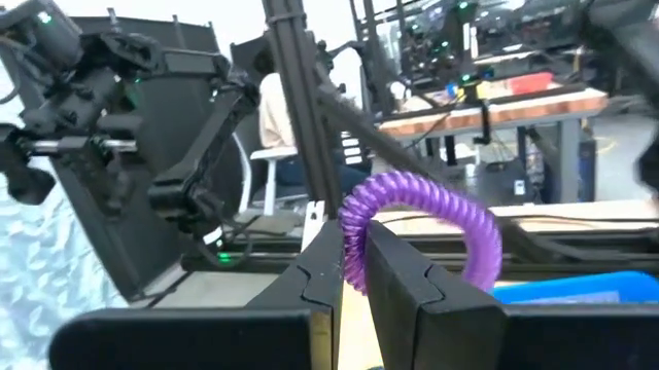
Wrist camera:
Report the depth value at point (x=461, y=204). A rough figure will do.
10cm
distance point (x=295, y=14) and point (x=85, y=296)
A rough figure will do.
213cm
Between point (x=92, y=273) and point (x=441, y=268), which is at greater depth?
point (x=92, y=273)
